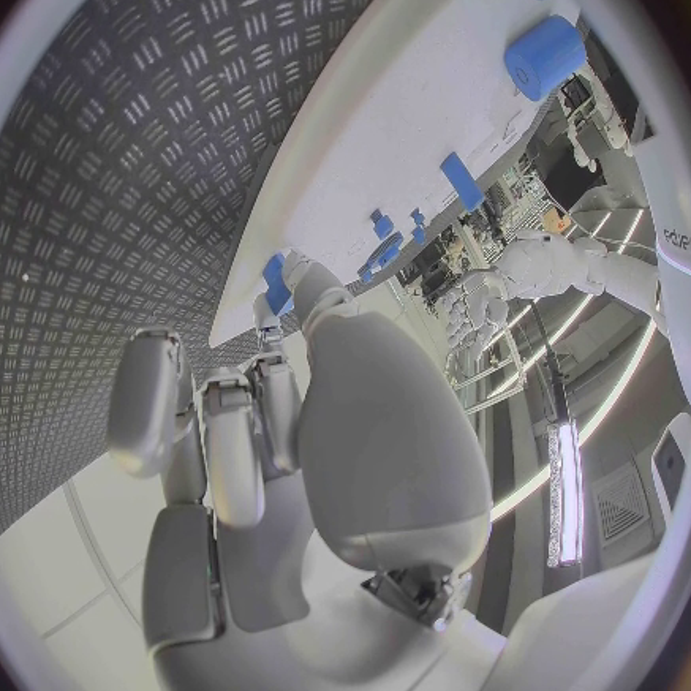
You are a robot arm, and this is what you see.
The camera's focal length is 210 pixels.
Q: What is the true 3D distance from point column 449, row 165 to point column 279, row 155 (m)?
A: Roughly 0.129 meters.
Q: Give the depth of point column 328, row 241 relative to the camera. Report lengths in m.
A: Roughly 0.153 meters.
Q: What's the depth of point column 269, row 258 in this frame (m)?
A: Roughly 0.120 meters.
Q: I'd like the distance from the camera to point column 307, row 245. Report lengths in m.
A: Roughly 0.135 meters.
